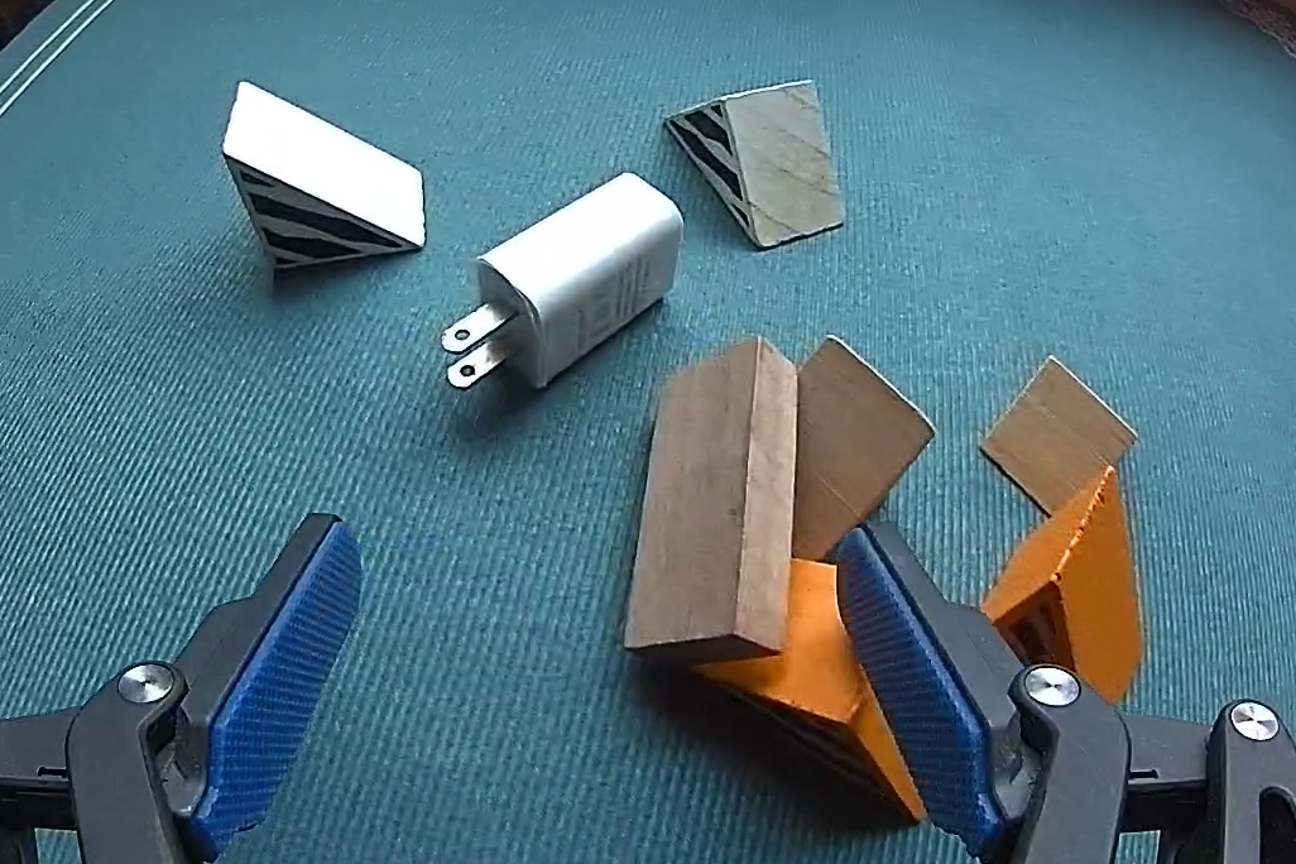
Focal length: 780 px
- camera range to the plain wooden block at pixel x=708, y=594: 12.2 cm
- the smooth white plug adapter at pixel x=595, y=263 max extent: 6.4 cm
- nearer of the plain wooden plank at pixel x=1059, y=433 and the orange block at pixel x=1066, y=599: the orange block
